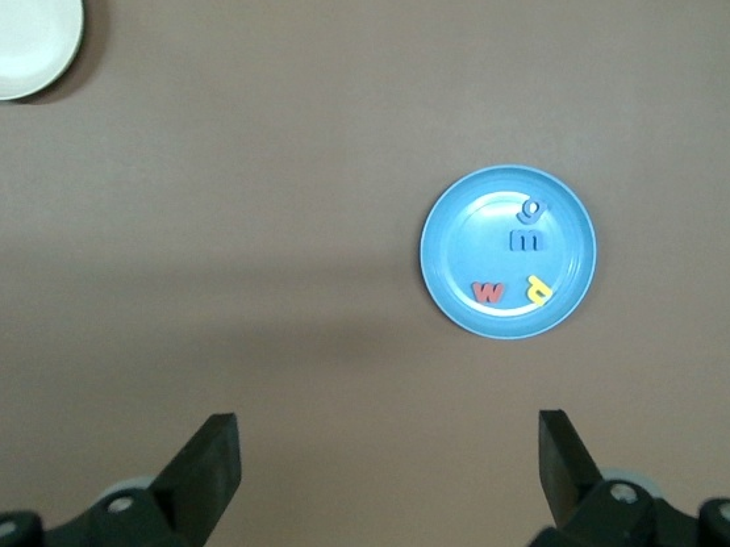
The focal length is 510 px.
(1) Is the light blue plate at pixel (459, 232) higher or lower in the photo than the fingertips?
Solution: higher
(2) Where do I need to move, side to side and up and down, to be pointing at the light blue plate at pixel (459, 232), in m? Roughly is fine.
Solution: right 0.06m / up 0.01m
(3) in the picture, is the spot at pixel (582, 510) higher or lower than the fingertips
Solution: lower
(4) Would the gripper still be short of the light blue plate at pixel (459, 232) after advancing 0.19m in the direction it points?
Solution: yes
